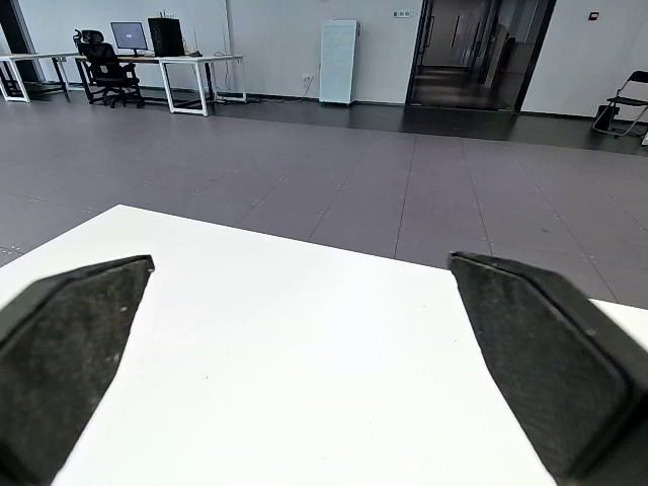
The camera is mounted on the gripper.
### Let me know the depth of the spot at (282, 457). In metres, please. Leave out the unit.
0.214

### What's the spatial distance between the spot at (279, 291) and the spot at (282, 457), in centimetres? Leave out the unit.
17.9

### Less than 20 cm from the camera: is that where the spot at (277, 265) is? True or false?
False

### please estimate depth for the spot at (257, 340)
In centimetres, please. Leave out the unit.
29.8

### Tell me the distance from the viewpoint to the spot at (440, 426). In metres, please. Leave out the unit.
0.231

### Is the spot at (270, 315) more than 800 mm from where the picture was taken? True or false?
False

